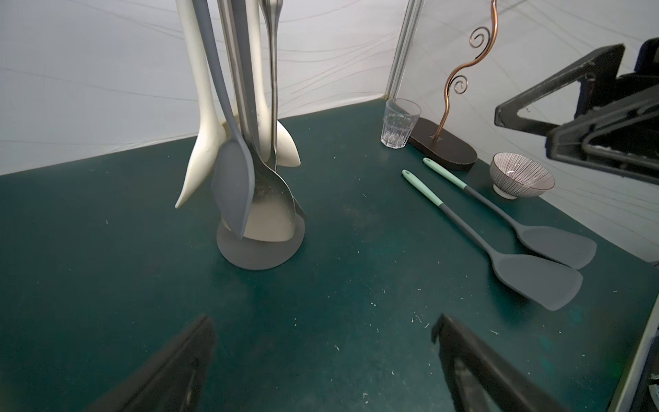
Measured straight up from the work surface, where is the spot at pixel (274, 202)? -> 10.0cm
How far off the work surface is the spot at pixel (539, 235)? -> 1.8cm
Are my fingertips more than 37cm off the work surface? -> no
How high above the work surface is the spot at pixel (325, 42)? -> 15.5cm
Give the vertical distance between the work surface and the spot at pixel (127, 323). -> 0.0cm
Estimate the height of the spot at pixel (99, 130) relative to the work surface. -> 4.2cm
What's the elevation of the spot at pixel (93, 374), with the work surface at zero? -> 0.0cm
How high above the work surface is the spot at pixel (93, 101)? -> 9.0cm
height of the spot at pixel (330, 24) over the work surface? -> 19.0cm
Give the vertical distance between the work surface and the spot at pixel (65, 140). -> 3.5cm
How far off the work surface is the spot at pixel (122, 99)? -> 8.8cm
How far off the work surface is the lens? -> 30.8cm
